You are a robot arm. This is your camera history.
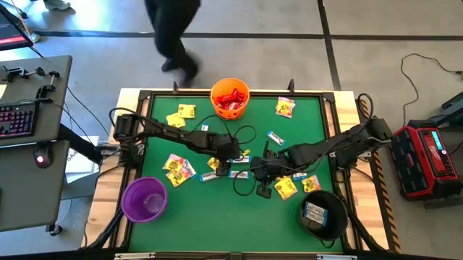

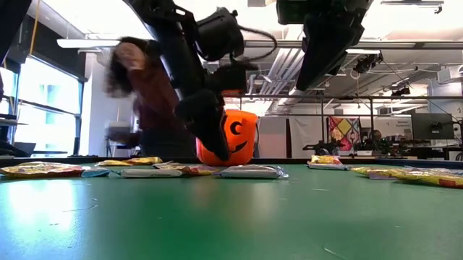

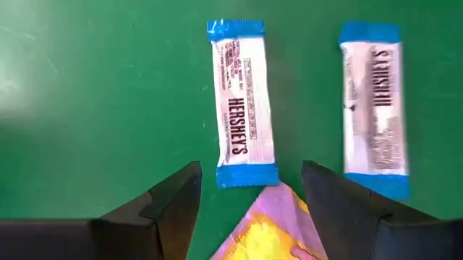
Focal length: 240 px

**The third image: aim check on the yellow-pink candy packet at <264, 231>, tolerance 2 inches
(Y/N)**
Y.

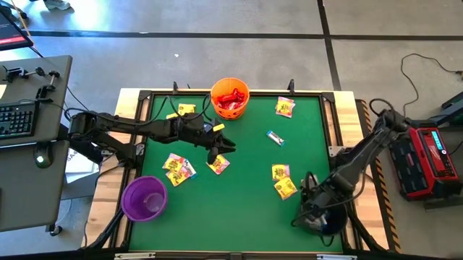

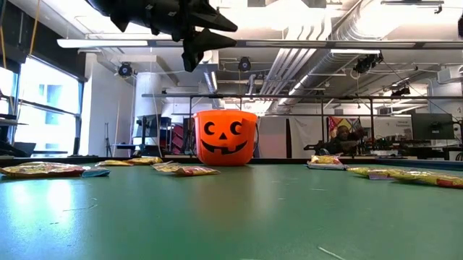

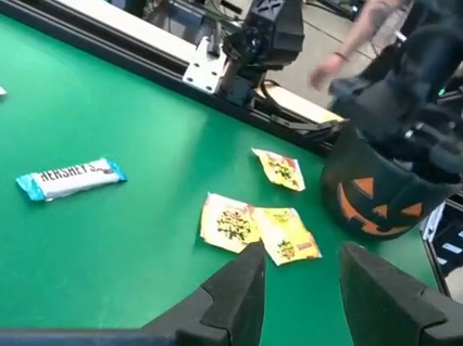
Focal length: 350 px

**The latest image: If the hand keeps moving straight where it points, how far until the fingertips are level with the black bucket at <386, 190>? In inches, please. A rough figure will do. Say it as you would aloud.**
Twelve inches.

